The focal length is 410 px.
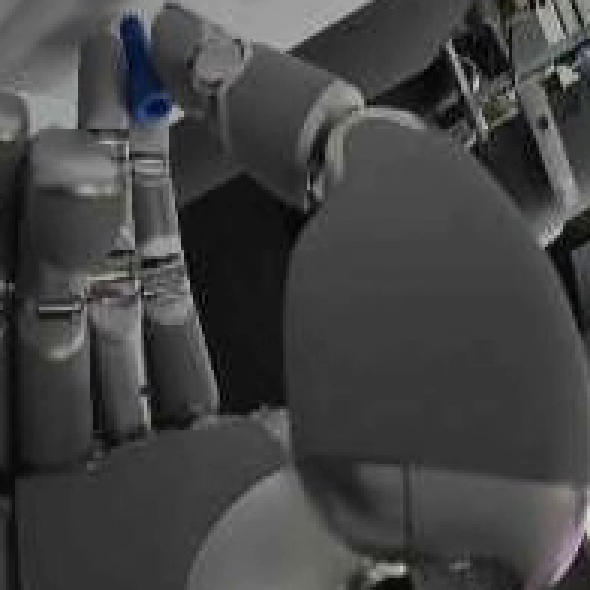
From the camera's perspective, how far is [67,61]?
0.364ft

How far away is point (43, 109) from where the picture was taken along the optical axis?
0.131 m

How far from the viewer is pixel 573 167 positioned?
3.647ft

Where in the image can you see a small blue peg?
(145, 70)

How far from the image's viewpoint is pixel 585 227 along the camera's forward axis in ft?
8.998

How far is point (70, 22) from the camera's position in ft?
0.307

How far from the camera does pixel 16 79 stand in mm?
103

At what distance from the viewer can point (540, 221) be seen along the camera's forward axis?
117.2cm

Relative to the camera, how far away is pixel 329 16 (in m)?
0.206
